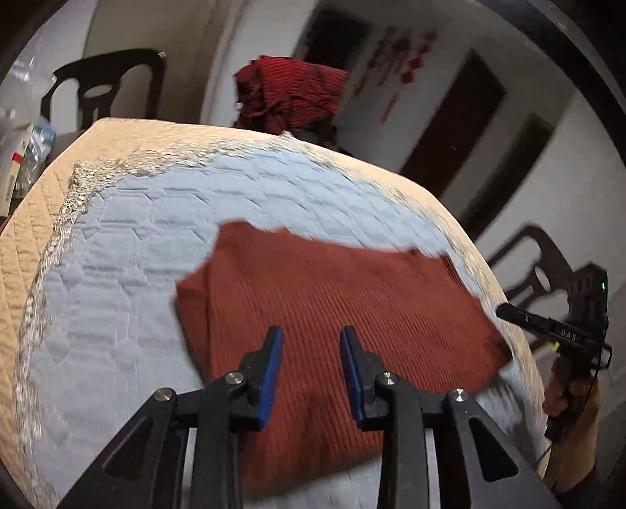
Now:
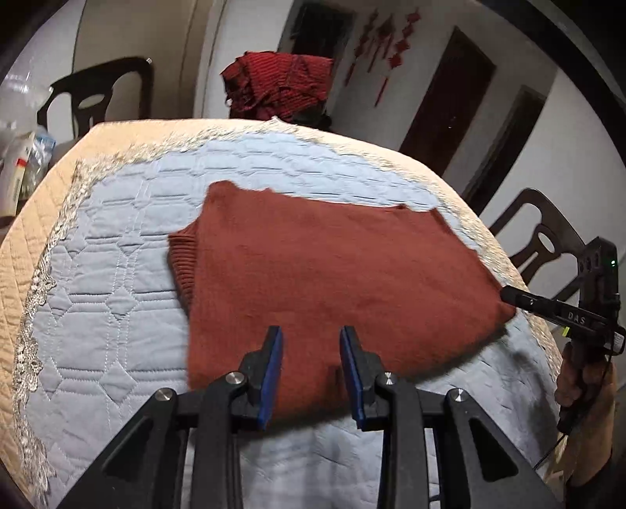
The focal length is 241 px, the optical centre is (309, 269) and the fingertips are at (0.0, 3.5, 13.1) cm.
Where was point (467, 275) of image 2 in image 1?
[468, 325]
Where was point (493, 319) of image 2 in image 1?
[488, 367]
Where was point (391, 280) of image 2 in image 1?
[397, 337]
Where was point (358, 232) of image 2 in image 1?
[371, 282]
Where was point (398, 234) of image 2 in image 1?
[407, 284]
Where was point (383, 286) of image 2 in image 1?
[389, 343]
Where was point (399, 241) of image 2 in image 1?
[408, 292]
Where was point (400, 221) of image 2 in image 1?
[410, 268]
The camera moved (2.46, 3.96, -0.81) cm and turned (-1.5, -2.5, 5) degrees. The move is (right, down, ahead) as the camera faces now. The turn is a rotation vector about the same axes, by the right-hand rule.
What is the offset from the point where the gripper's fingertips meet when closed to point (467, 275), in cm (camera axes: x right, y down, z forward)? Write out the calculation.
In image 1: (468, 325)
Lens distortion: too large to triangulate
Depth by eye: about 23.9 cm
Right of the camera: about 18.5 cm
Down from the camera: about 0.7 cm
From the fingertips = (right, down, depth) - fingertips = (18.5, 0.7, 23.9) - (0.0, 3.5, 13.1) = (18.5, -2.8, 10.8) cm
Is that point where the fingertips would close? no
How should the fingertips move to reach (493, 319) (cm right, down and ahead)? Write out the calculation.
In image 1: (488, 367)
Lens distortion: too large to triangulate
Depth by eye: about 20.0 cm
Right of the camera: about 19.8 cm
Down from the camera: about 5.4 cm
From the fingertips = (right, down, depth) - fingertips = (19.8, 5.4, 20.0) - (0.0, 3.5, 13.1) = (19.8, 1.9, 6.9) cm
Is that point where the fingertips would close? no
